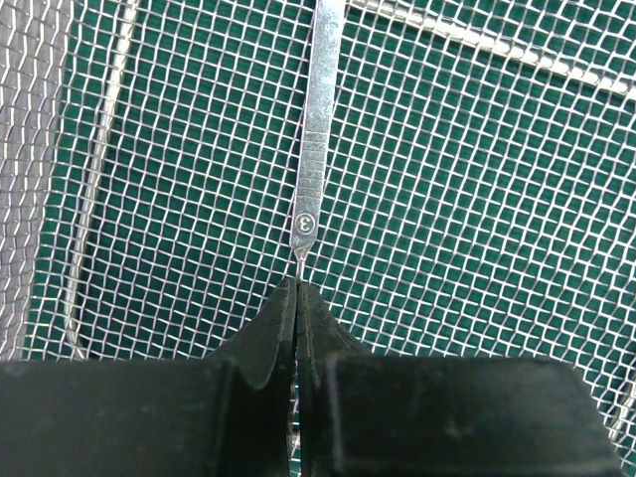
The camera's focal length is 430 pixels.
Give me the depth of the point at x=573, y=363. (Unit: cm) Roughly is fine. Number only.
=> 16
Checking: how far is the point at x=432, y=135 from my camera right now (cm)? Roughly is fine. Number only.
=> 14
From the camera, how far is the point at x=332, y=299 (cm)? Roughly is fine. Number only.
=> 15
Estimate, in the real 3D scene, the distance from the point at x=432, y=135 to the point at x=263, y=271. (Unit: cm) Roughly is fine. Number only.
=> 7
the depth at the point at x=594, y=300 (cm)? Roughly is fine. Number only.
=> 16
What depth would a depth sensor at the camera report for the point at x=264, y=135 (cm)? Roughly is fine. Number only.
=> 14
